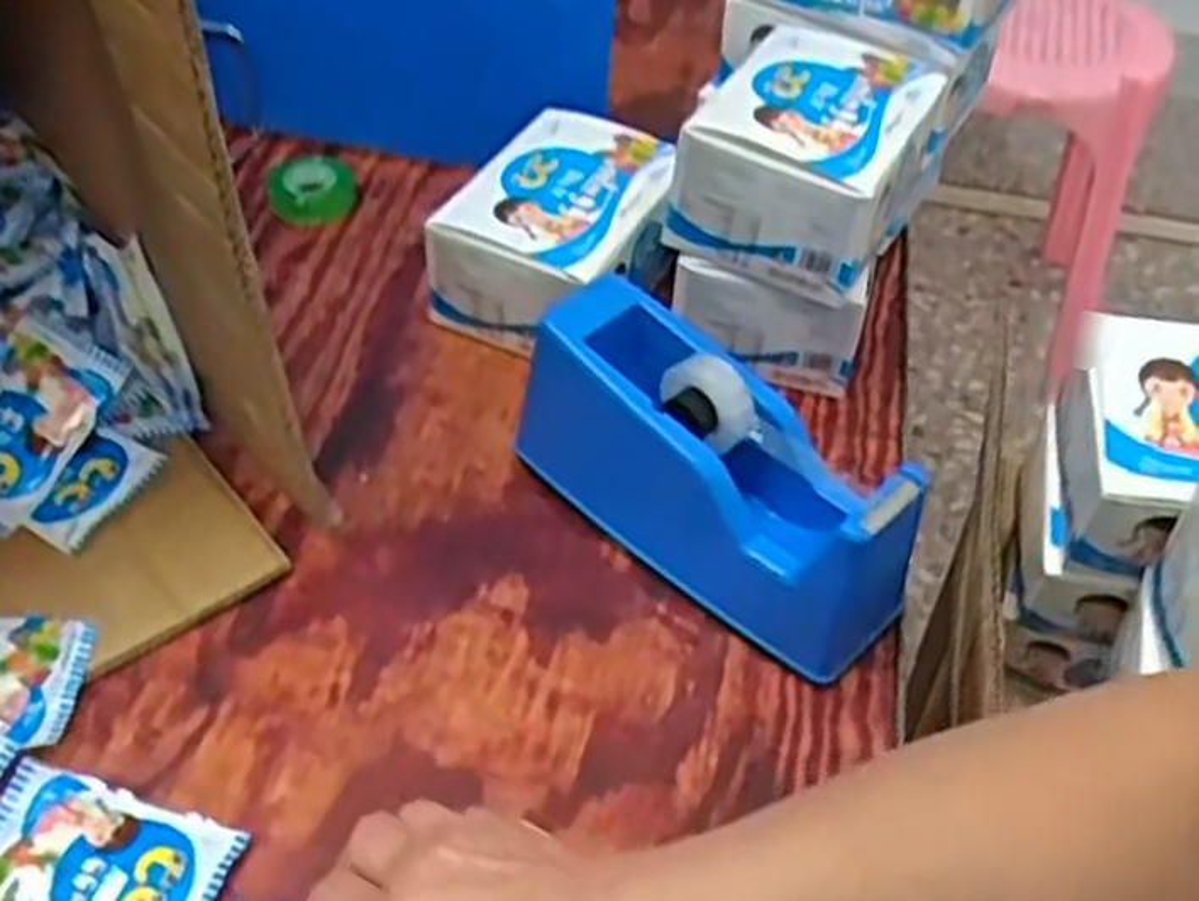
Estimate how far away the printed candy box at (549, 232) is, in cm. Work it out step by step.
Endpoints: (425, 252), (672, 254)
Actual size ≈ 14.8 cm
Size in pixels = √((672 - 425)² + (254 - 252)²) = 247 px
Focal length ≈ 1260 px
Distance = focal length × actual size / size in pixels = 1260 × 14.8 / 247 = 75.5 cm
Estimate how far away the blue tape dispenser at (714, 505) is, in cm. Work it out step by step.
Endpoints: (529, 367), (902, 604)
Actual size ≈ 21.4 cm
Size in pixels = √((902 - 529)² + (604 - 367)²) = 442 px
Distance = focal length × actual size / size in pixels = 1260 × 21.4 / 442 = 61.0 cm
